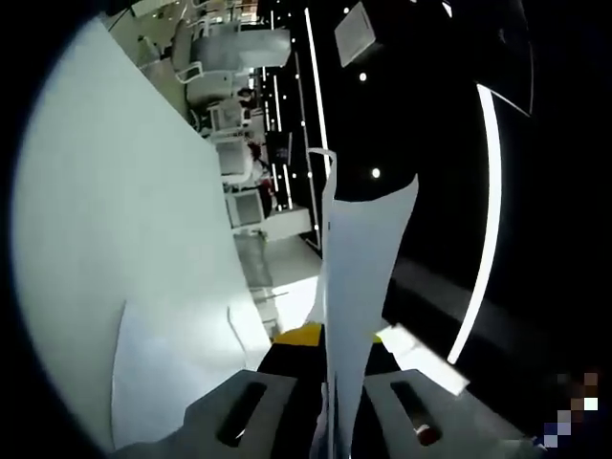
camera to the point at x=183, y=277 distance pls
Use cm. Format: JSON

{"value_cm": 22.5}

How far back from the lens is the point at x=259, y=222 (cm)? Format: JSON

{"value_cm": 233.3}

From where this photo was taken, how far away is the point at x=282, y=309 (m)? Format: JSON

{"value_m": 3.933}

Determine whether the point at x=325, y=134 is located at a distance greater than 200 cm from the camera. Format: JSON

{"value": true}

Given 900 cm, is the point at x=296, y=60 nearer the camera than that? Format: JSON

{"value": true}

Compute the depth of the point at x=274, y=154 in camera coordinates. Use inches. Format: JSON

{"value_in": 110.6}

